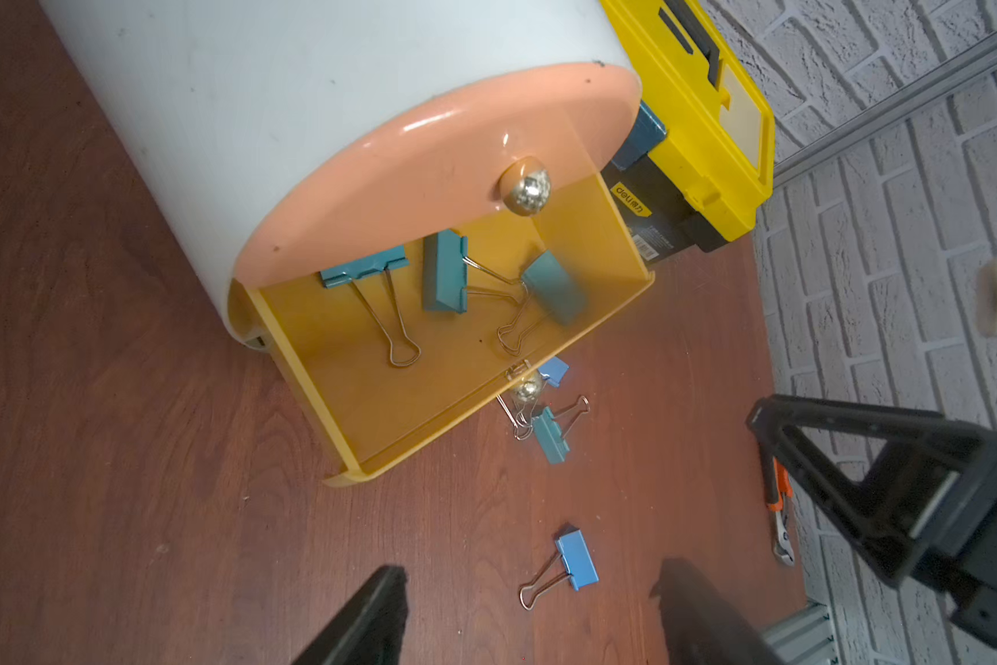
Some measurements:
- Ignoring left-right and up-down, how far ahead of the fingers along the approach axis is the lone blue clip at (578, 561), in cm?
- 19.2 cm.
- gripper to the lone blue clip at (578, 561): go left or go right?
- Right.
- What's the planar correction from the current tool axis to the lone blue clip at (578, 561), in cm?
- Right: 4.0 cm, down: 25.7 cm.
